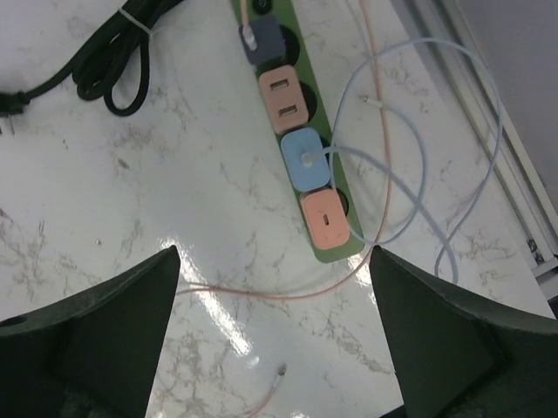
Is the tan USB plug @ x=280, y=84 too big across to fit between gripper fingers set to 1 cm? Answer yes or no. Answer: Yes.
how far and which way, in camera directions (left/right, up/down, forward/back), is the tan USB plug @ x=280, y=84 from the green socket strip @ x=289, y=22? (in cm) Answer: 0.8 to the left, 6.4 down, 3.7 back
